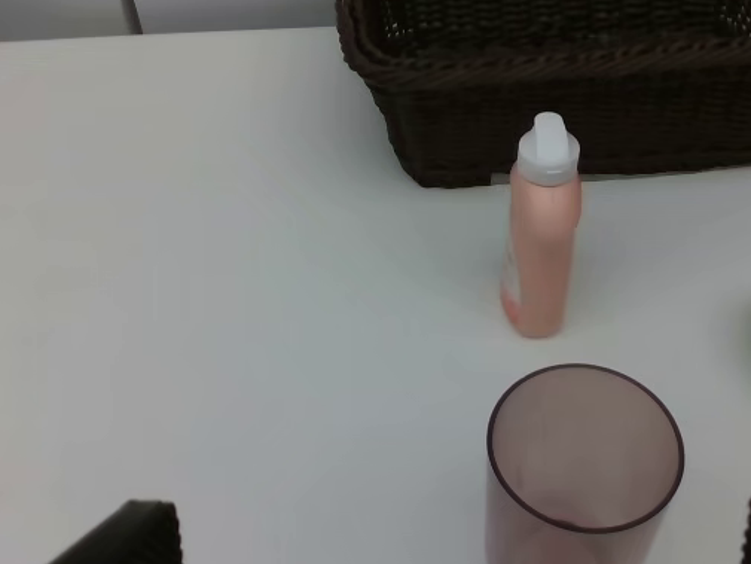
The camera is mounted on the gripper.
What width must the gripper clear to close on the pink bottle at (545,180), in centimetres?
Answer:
3.1 centimetres
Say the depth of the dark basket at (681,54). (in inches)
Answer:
18.3 inches
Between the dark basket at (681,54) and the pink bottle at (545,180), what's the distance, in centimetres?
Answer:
12.1 centimetres
